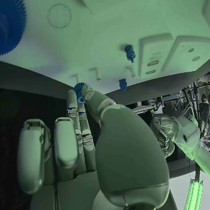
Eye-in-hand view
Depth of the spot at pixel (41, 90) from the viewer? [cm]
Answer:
17.7 cm
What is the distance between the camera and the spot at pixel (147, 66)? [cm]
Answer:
16.8 cm
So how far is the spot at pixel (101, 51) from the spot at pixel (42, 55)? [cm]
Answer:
8.4 cm
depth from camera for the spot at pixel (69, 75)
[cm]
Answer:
15.6 cm
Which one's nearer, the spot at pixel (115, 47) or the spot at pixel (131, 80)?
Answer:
The spot at pixel (115, 47)
